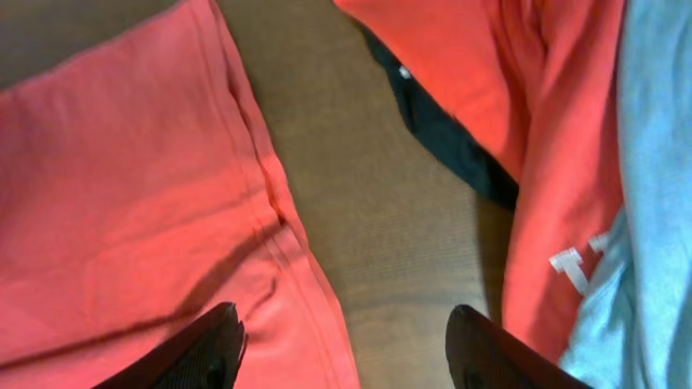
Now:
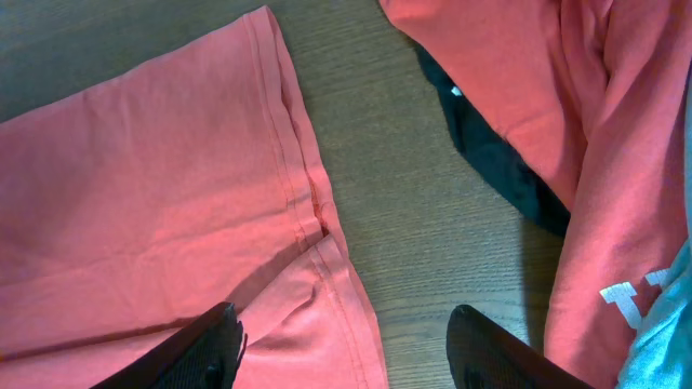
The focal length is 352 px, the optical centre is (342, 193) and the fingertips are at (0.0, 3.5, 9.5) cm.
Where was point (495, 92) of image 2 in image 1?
[442, 70]
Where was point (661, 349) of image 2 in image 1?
[604, 309]
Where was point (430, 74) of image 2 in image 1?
[378, 55]
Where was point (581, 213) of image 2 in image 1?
[528, 186]
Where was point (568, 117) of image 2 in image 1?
[512, 91]
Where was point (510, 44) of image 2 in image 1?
[454, 22]
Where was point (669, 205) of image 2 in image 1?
[605, 173]
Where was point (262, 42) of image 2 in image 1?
[204, 30]
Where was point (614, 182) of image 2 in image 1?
[557, 154]
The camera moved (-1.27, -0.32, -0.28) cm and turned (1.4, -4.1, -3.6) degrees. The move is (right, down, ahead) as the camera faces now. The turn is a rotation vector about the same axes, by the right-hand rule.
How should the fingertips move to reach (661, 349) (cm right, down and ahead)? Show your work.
In image 1: (604, 309)
Lens distortion: small
Corrected for the turn = (604, 309) rotated by (-1.4, 4.1, 3.6) degrees = (639, 344)
Parallax in x = 639 - 661 = -22 px
Pixels from centre = 639 - 342 = 297 px
Depth = (focal length * move right - pixels from centre * move ahead) / parallax = (352 * (-1.27) - 297 * (-0.28)) / (-22) = (-447.04 - (-83.16)) / (-22) = -363.88 / (-22) = 16.5 cm
Right of the camera ≈ 15.1 cm
Down from the camera ≈ 7.4 cm
Offset = (right, down, depth) - fingertips = (15.1, 7.4, 16.5) - (0.0, 3.5, 9.5) = (15.1, 3.9, 7.0) cm
Is that point where the fingertips would close? no
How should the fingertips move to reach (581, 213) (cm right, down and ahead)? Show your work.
In image 1: (528, 186)
Lens distortion: small
Corrected for the turn = (528, 186) rotated by (-1.4, 4.1, 3.6) degrees = (561, 207)
Parallax in x = 561 - 581 = -20 px
Pixels from centre = 561 - 342 = 219 px
Depth = (focal length * move right - pixels from centre * move ahead) / parallax = (352 * (-1.27) - 219 * (-0.28)) / (-20) = (-447.04 - (-61.32)) / (-20) = -385.72 / (-20) = 19.3 cm
Right of the camera = (x - centre x) * depth / focal length = (581 - 342) * 19.3 / 352 = 13.1 cm
Down from the camera = (y - centre y) * depth / focal length = (213 - 193) * 19.3 / 352 = 1.1 cm
Offset = (right, down, depth) - fingertips = (13.1, 1.1, 19.3) - (0.0, 3.5, 9.5) = (13.1, -2.4, 9.8) cm
Is that point where the fingertips would close? no
